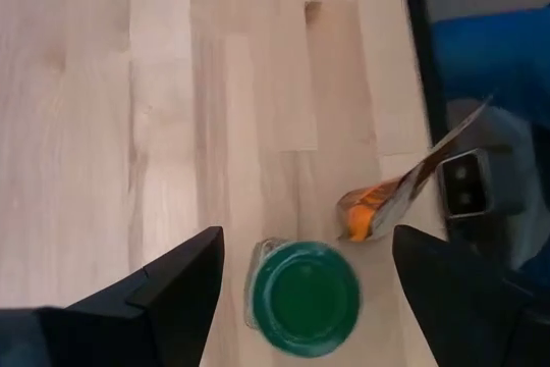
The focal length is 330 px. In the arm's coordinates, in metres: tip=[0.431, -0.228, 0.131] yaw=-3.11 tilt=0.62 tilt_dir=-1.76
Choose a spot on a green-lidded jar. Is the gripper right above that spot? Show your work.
Green-lidded jar: at (305, 298)
Where the gripper would land: (294, 248)
Error right in the image ≈ 0.003 m
Error up in the image ≈ -0.018 m
Image right, in the arm's axes = (cos(yaw), sin(yaw)) = (cos(-3.11), sin(-3.11)) = (-1.000, -0.032)
Image up, in the arm's axes = (-sin(yaw), cos(yaw)) = (0.032, -1.000)
Move = error right · image right + error up · image up = 0.003 · (-1.000, -0.032) + (-0.018) · (0.032, -1.000) = (-0.004, 0.018) m
Target = tip + move = (0.431, -0.228) + (-0.004, 0.018) = (0.427, -0.210) m
Length of the move = √((-0.004)² + 0.018²) = 0.018 m
Lined up (within 0.02 m)? 0.018 < 0.02, so yes
